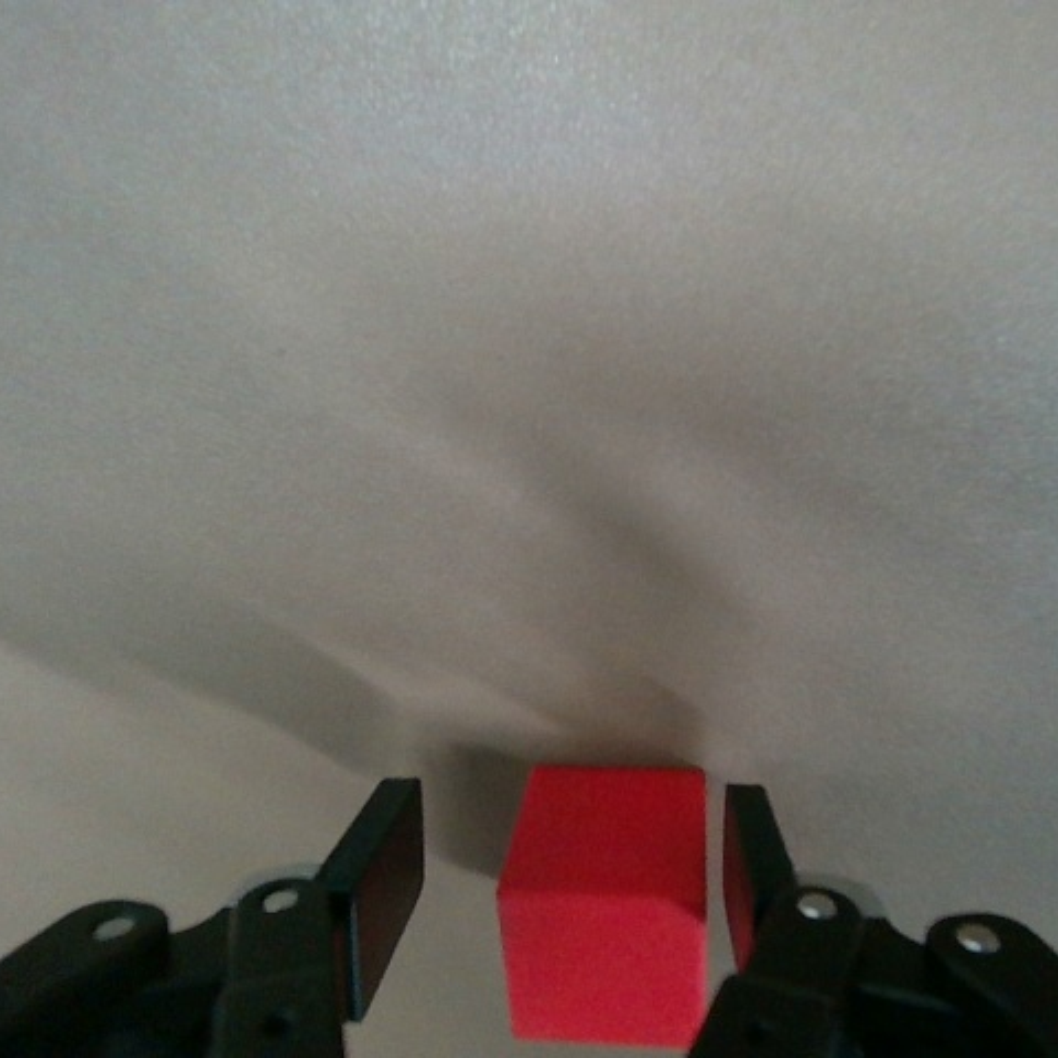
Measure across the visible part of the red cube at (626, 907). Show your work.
Actual size ~ 3.3 cm
Opposite edges: (499, 907), (706, 907)
Size in pixels = 706 - 499 = 207 px
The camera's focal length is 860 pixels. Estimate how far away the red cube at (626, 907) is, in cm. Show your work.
Depth = focal length * actual size / size in pixels = 860 * 3.3 / 207 = 13.7 cm
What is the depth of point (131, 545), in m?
0.157
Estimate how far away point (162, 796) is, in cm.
17.7
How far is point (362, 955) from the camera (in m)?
0.126
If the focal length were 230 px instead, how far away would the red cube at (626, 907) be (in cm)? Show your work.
Depth = focal length * actual size / size in pixels = 230 * 3.3 / 207 = 3.7 cm
